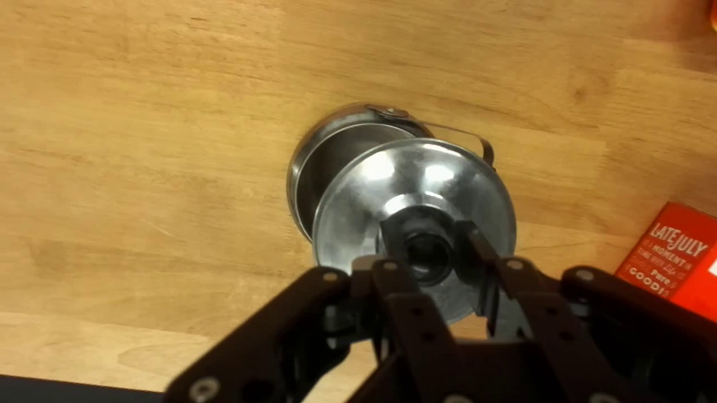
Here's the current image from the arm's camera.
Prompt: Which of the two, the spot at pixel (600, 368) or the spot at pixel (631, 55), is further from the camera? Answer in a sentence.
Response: Between the spot at pixel (631, 55) and the spot at pixel (600, 368), the one that lies farther from the camera is the spot at pixel (631, 55).

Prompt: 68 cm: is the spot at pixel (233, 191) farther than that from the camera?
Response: nope

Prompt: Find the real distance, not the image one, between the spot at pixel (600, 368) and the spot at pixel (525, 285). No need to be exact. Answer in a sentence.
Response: The spot at pixel (600, 368) and the spot at pixel (525, 285) sit about 4 cm from each other.

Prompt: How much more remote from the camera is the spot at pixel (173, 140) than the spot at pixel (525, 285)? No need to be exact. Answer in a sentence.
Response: The range offset of the spot at pixel (173, 140) beyond the spot at pixel (525, 285) is 21 cm.

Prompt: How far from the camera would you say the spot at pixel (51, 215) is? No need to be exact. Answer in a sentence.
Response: The depth of the spot at pixel (51, 215) is 35 cm.

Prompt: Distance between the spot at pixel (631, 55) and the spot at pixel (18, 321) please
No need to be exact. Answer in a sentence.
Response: Between the spot at pixel (631, 55) and the spot at pixel (18, 321), the distance is 57 cm.

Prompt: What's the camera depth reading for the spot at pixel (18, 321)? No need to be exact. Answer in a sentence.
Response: The distance from the camera to the spot at pixel (18, 321) is 38 cm.

